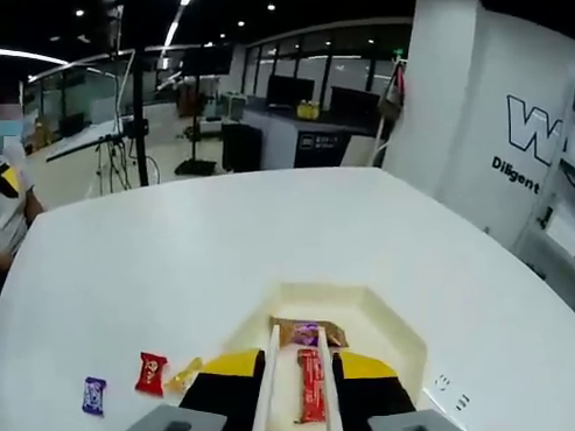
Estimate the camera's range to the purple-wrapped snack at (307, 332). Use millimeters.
Close to 236 mm.
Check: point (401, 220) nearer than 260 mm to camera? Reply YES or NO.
NO.
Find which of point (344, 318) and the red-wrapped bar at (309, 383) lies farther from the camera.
The more distant is point (344, 318).
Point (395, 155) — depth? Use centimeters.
Roughly 228.5 cm.
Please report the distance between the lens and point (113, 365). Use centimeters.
Depth: 17.8 cm.
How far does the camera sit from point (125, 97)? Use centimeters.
Looks like 341.2 cm.
